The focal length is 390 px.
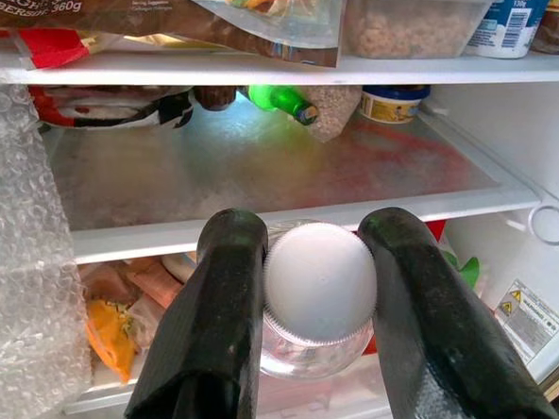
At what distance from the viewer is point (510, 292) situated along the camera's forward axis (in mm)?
492

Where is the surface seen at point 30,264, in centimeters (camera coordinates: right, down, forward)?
(-15.2, 3.4, 23.8)

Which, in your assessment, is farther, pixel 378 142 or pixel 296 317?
pixel 378 142

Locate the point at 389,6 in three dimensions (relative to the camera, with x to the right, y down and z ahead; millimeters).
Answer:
(70, -130, 246)

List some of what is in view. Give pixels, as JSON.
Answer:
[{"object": "white-capped clear jar", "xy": [316, 297]}]

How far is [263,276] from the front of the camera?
0.281 ft

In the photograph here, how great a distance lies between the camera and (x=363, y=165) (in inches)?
18.36

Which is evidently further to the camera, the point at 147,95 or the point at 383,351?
the point at 147,95

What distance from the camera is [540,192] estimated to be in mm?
432

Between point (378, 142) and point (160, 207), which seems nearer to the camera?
point (160, 207)

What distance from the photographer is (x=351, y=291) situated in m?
0.084

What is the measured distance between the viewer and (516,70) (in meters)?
0.289

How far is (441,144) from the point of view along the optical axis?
1.728 feet

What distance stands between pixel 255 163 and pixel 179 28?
9.95 inches

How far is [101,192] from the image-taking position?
0.378 m

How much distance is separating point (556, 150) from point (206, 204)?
37.6 cm

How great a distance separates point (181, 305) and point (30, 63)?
0.192 metres

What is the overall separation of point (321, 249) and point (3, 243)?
211 mm
